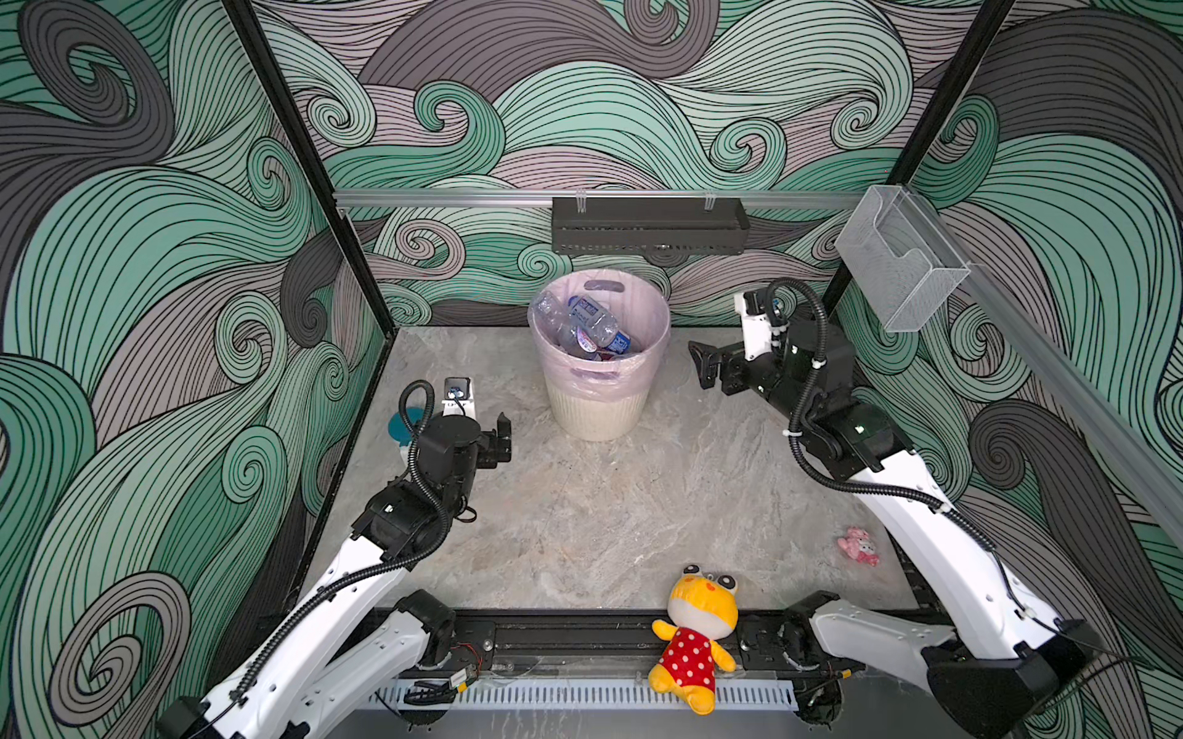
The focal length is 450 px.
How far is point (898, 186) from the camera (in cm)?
91.4
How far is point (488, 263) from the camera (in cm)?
112.0
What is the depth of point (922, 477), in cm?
44.9
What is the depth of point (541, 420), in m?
1.04
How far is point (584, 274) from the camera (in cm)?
93.5
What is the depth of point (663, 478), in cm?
95.1
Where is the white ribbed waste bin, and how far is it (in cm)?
(580, 415), 92.6 cm
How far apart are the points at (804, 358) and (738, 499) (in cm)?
51.7
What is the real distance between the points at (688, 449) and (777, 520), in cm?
22.2
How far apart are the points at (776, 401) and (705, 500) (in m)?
0.43
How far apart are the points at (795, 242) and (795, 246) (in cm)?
1.1
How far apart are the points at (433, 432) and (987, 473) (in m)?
0.90
